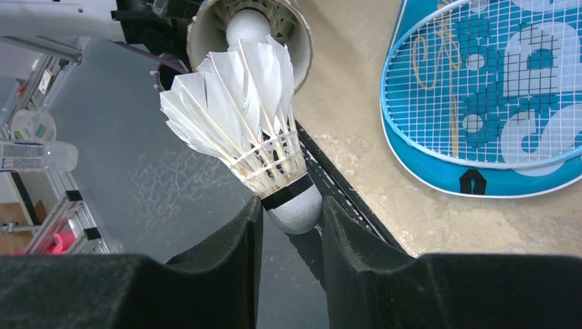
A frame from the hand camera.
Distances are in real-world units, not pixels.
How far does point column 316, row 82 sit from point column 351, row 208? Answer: 0.191 metres
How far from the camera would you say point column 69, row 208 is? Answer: 0.700 metres
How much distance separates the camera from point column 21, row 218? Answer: 2.414 metres
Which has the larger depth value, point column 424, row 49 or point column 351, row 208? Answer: point column 351, row 208
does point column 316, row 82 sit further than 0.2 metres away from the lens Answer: yes
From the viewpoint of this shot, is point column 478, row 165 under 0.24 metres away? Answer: no
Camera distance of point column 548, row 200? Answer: 0.324 metres
